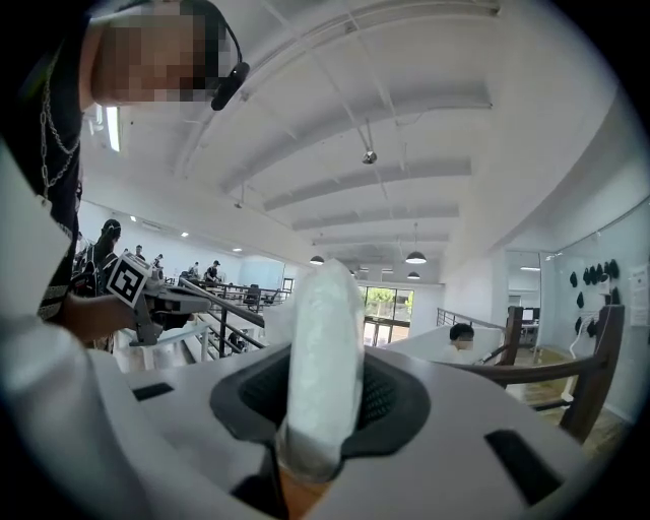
What's the distance from my viewpoint to the spot at pixel (x=461, y=290)?
Answer: Estimated at 3.23 meters.
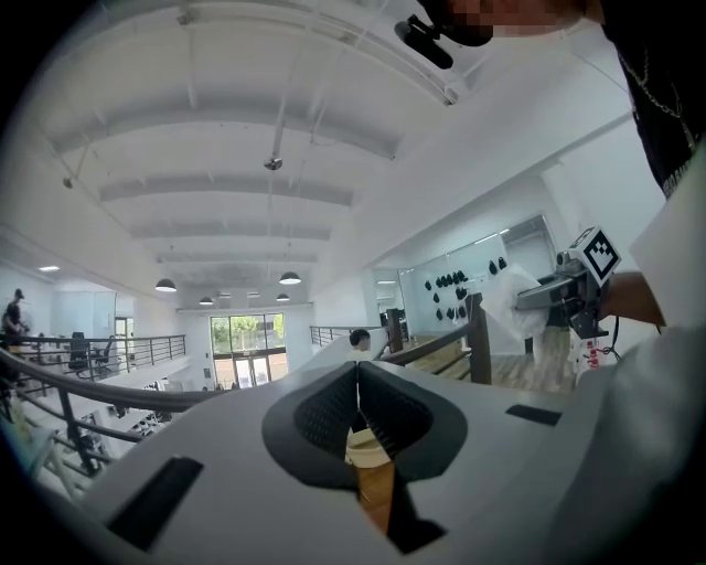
What's the distance from my viewpoint to the spot at pixel (x=308, y=215)?
Answer: Estimated at 3.75 meters.
